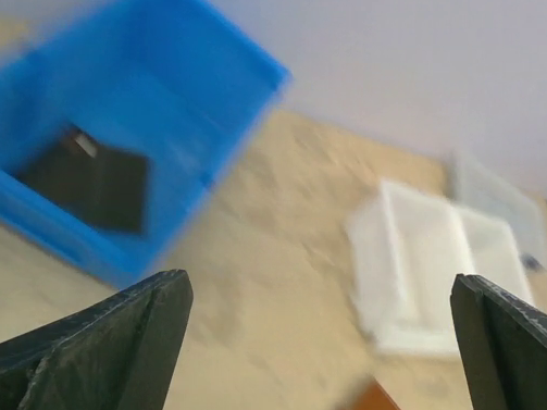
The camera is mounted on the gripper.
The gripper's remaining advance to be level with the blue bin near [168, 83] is 344 mm.
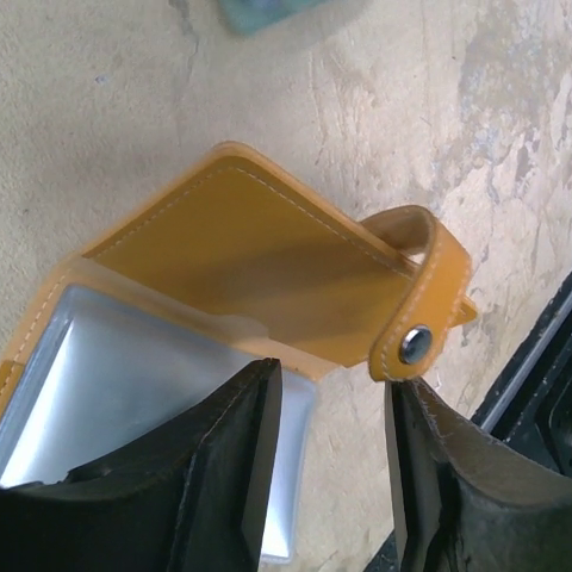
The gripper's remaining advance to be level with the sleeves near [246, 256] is 10 mm.
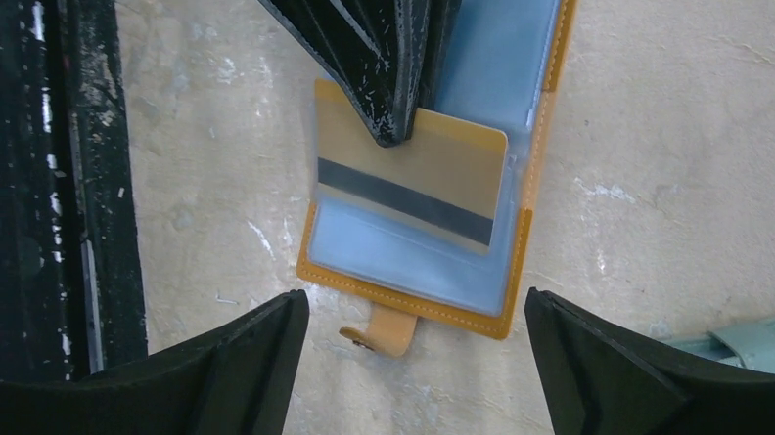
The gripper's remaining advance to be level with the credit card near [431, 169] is 46 mm.
